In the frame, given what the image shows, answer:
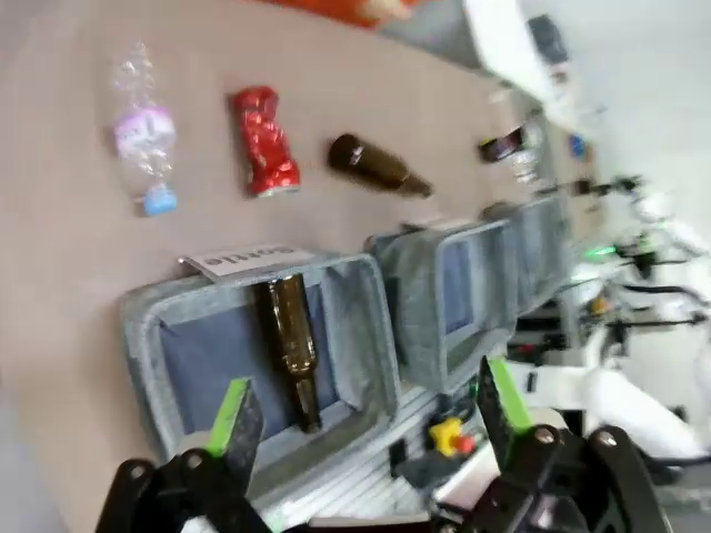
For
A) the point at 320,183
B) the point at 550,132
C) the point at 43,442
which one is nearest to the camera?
the point at 43,442

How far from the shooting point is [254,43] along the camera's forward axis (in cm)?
44.6

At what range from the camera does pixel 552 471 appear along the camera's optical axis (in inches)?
3.37

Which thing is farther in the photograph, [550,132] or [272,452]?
[550,132]

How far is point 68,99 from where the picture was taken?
28.8 centimetres

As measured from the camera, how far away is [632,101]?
2.63 m

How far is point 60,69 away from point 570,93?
2.50 m

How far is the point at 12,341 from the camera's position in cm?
25.0

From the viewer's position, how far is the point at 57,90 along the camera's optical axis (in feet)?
0.91

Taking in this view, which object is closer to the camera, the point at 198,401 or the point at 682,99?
the point at 198,401

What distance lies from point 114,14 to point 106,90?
0.320 ft

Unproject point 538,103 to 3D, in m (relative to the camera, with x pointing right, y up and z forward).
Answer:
(0.707, 0.653, 1.356)

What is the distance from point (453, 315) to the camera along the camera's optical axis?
699 millimetres

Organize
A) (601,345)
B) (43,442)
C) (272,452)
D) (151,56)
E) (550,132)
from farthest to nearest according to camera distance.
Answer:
(601,345), (550,132), (272,452), (151,56), (43,442)

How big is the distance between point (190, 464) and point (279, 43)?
0.53 metres

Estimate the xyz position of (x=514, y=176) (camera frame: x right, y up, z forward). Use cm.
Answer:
(41.9, 25.4, 98.5)

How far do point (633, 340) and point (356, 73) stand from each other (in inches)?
140.46

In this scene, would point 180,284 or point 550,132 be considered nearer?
point 180,284

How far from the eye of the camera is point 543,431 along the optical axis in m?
0.09

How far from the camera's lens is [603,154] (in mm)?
2782

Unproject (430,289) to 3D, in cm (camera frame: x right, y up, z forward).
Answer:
(9.3, -2.1, 49.7)

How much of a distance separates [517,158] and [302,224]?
2.529 ft

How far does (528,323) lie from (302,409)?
6.607 ft
